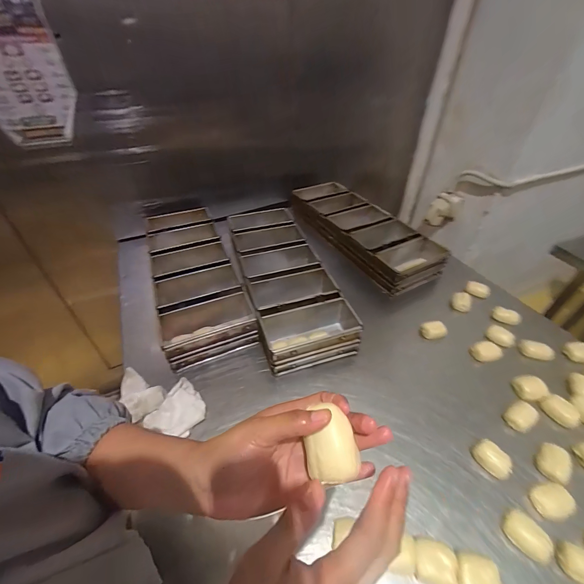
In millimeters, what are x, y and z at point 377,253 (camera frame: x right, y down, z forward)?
(242, -108, 820)

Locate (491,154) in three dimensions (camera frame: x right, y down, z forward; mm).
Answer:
(840, -578, 1220)

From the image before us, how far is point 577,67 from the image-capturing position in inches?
38.13

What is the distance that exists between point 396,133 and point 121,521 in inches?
68.59

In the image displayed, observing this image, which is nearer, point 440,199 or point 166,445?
point 166,445

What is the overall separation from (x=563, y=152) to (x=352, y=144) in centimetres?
86.7

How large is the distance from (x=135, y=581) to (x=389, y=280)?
74.1 centimetres

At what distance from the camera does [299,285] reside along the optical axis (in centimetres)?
76.8

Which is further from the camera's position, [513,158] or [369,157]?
[369,157]

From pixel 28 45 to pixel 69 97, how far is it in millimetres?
115

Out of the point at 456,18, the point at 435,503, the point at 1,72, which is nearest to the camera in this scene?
the point at 435,503

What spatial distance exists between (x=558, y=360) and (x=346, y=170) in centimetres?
129.2

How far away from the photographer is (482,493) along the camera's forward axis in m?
0.488

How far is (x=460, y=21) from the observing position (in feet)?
3.171

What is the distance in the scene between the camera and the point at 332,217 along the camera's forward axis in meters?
1.014

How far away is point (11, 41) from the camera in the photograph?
651mm

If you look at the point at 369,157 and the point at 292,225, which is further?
the point at 369,157

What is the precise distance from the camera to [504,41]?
3.203 ft

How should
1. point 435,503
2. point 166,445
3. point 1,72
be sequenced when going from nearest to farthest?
point 166,445, point 435,503, point 1,72

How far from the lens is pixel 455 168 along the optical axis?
4.304 ft

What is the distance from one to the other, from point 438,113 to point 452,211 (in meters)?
0.405

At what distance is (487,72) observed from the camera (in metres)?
1.046

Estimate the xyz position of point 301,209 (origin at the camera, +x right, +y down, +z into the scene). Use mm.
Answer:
(36, -319, 1121)
